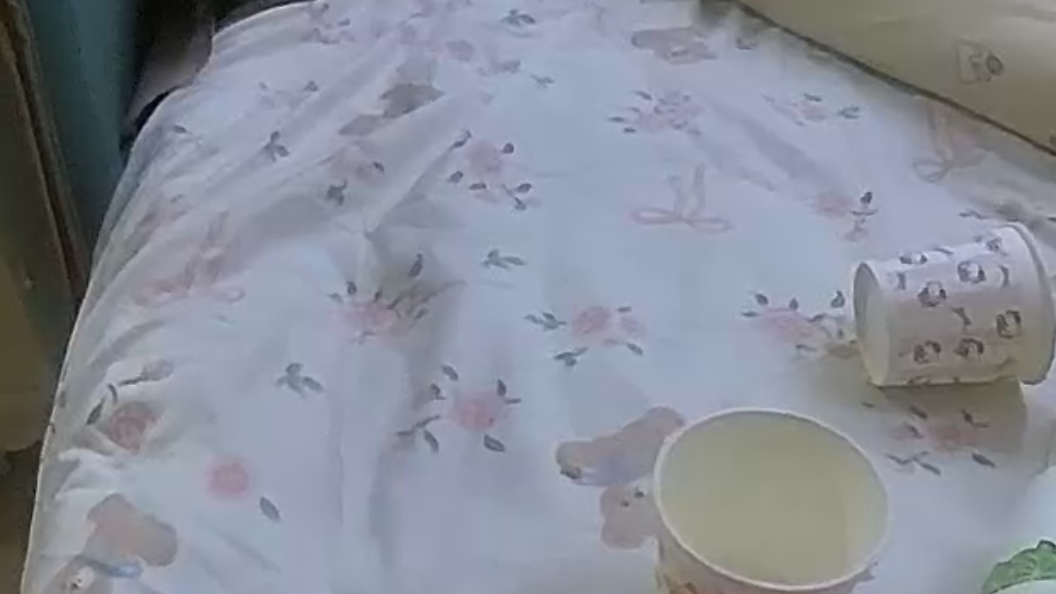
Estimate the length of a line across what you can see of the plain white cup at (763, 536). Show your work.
Real size ≈ 6.1 cm
Edge pixels: (656, 501), (864, 570)
Apparent size = sqrt((864 - 656)^2 + (570 - 501)^2) = 219 px
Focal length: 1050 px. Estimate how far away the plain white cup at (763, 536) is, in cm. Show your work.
Distance from the camera = focal length * real size / apparent size = 1050 * 6.1 / 219 = 29.2 cm
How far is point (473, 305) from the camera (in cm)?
44.4
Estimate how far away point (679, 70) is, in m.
0.62
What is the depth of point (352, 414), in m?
0.38
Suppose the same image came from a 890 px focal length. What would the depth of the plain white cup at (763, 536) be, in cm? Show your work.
Distance from the camera = focal length * real size / apparent size = 890 * 6.1 / 219 = 24.8 cm
